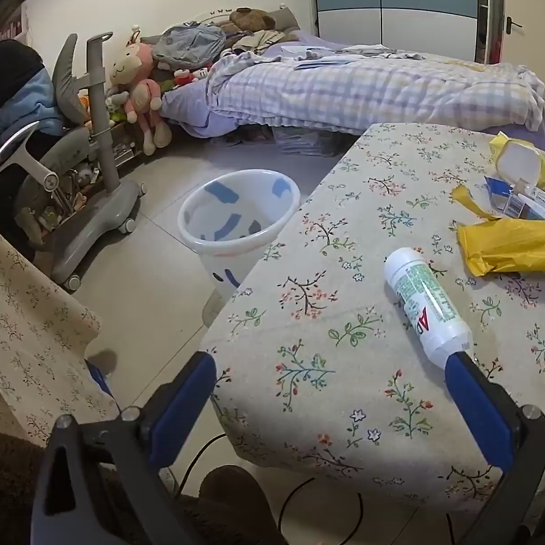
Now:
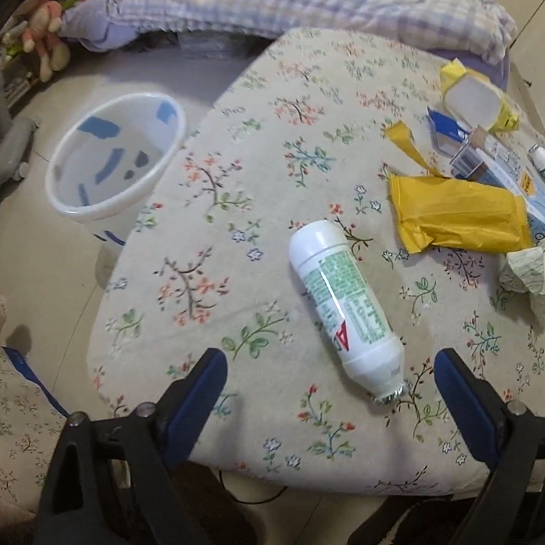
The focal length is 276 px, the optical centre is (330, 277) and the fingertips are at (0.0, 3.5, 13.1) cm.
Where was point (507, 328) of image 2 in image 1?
out of view
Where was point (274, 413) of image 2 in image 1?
[363, 388]
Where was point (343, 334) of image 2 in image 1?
[424, 318]
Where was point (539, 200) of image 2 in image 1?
out of view
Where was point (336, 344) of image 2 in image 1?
[419, 330]
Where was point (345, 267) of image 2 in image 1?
[424, 273]
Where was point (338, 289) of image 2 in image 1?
[420, 286]
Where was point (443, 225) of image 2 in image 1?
[500, 254]
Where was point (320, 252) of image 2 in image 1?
[406, 264]
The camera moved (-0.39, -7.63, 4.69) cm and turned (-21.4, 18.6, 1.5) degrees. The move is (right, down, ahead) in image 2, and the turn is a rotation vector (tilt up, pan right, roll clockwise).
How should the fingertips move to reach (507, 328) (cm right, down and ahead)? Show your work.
Same point in image 1: out of view, so can't triangulate
Depth ≈ 21.2 cm
Right of the camera ≈ 16.2 cm
Down from the camera ≈ 4.6 cm
From the fingertips = (right, down, depth) - fingertips = (16.2, 4.6, 21.2) - (0.0, 3.5, 13.1) = (16.2, 1.1, 8.1) cm
Would the fingertips close on that exact spot? no
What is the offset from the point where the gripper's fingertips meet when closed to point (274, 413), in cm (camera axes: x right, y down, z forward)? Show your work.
Same point in image 1: (363, 388)
Lens distortion: significant, but it mostly cancels in the depth
Without the rotation = (363, 388) rotated by (21.4, -18.6, -1.5) degrees = (274, 280)
Parallax in y = 280 - 413 = -133 px
Pixels from centre = 280 - 277 = 3 px
Depth = (focal length × move down - pixels from centre × move ahead) / parallax = (276 × (-7.63) - 3 × 4.69) / (-133) = (-2105.88 - 14.07) / (-133) = -2119.95 / (-133) = 15.9 cm
Right of the camera ≈ -3.6 cm
Down from the camera ≈ 8.7 cm
From the fingertips = (right, down, depth) - fingertips = (-3.6, 8.7, 15.9) - (0.0, 3.5, 13.1) = (-3.6, 5.2, 2.8) cm
Would the fingertips close on that exact spot? no
